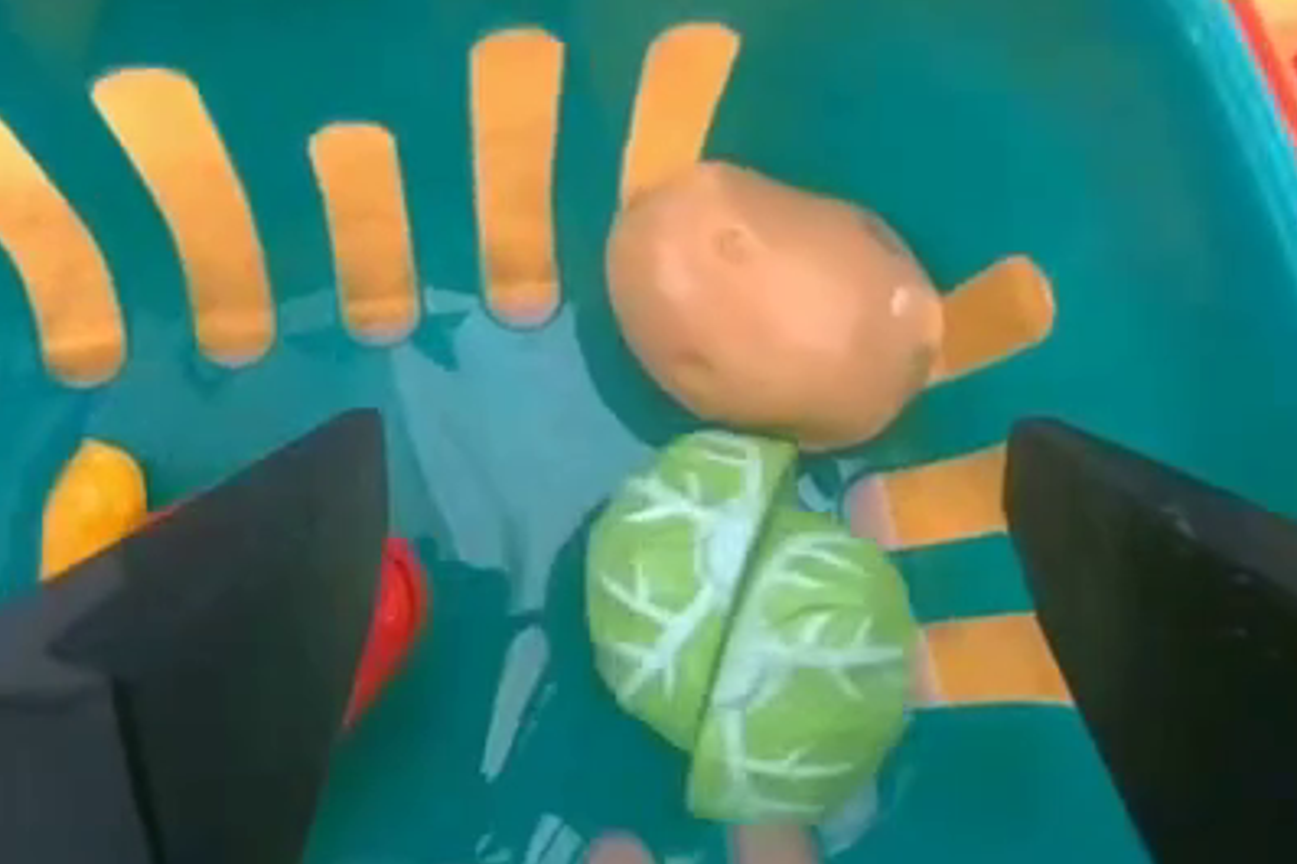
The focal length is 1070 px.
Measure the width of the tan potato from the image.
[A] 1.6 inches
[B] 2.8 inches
[A]
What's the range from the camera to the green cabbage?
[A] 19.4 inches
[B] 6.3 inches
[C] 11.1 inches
[B]
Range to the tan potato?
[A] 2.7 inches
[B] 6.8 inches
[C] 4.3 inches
[B]
